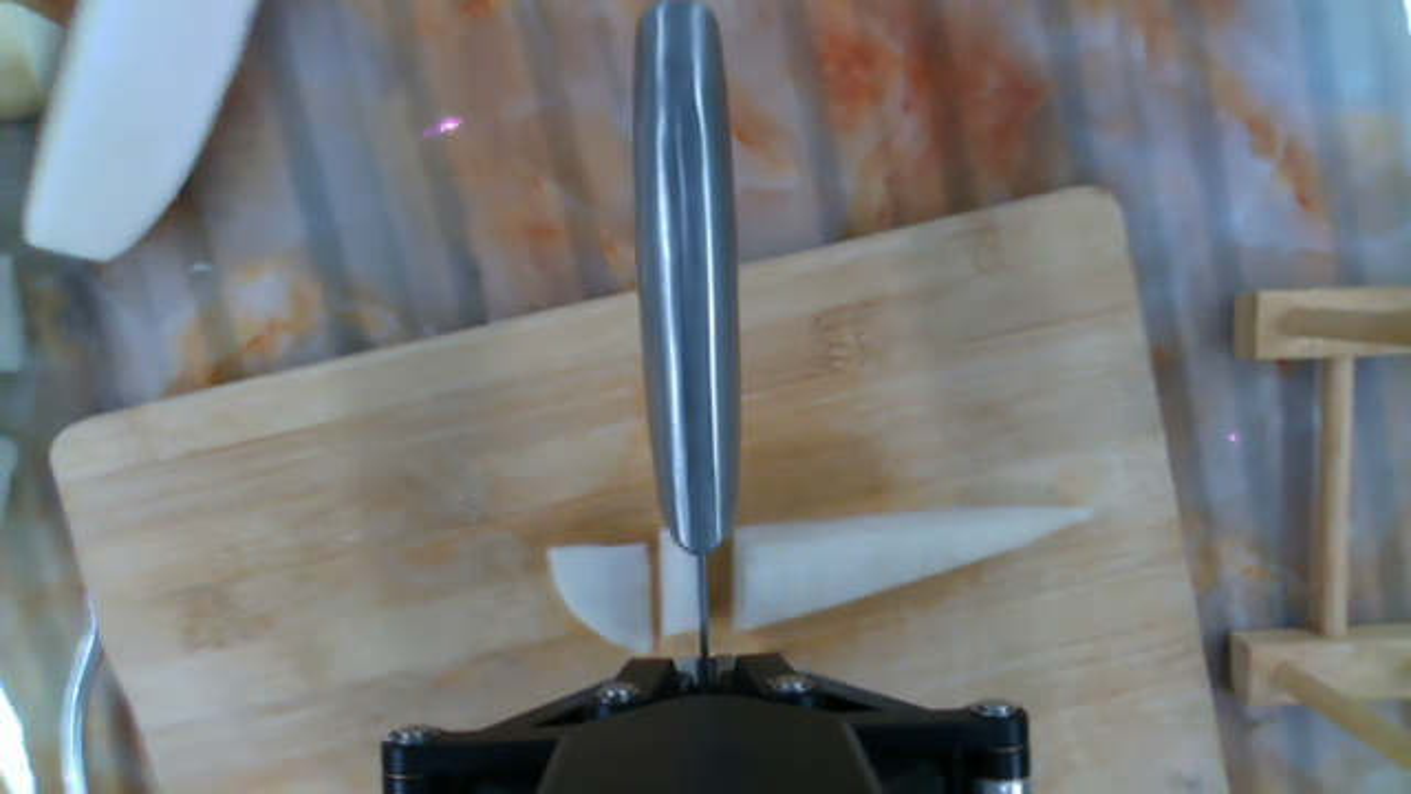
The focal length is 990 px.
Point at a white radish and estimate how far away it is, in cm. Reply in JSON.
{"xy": [810, 563], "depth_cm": 29.4}
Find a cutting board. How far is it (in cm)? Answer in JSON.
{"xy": [320, 508], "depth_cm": 31.1}
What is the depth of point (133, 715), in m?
0.316
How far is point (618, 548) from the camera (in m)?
0.309
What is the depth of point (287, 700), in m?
0.316
